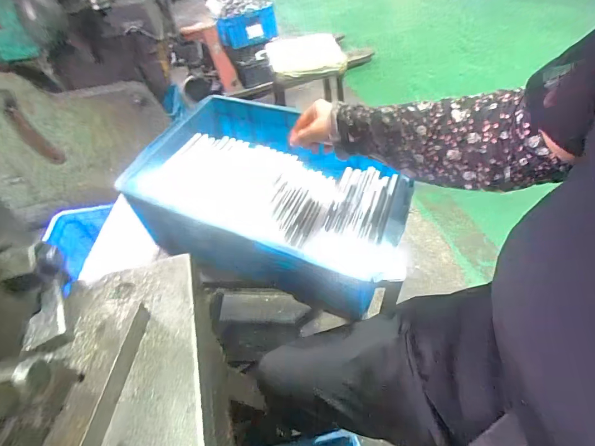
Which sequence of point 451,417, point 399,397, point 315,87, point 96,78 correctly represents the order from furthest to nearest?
point 315,87, point 96,78, point 399,397, point 451,417

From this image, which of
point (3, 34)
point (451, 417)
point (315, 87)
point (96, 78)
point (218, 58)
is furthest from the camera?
point (315, 87)

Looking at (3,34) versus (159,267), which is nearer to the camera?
(159,267)

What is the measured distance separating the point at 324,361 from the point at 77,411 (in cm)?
29.1

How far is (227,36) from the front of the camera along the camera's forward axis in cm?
191.5

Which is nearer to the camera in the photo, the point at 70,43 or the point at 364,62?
the point at 70,43

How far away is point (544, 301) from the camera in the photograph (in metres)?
0.27

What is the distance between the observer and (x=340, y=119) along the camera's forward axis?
0.43 meters

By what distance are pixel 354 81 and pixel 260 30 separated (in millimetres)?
701

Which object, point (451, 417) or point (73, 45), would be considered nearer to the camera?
point (451, 417)

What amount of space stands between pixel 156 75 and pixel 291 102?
105.6cm

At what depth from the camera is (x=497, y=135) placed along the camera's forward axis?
14.14 inches

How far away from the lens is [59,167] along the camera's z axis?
1.36 m

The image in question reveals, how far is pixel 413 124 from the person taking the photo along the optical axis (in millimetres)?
402

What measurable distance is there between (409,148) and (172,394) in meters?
0.38

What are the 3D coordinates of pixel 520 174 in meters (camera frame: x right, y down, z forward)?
(0.250, -0.054, 0.373)

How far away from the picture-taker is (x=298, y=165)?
59.6 centimetres

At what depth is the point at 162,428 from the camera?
0.29 meters

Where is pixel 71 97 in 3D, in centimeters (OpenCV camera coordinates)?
(-82.0, -45.3, 120.1)

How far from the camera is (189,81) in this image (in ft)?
6.39

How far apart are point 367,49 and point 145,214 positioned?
2.18 metres

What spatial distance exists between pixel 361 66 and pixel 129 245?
212.9cm

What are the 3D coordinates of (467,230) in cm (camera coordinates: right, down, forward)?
(70.5, 3.1, 137.4)
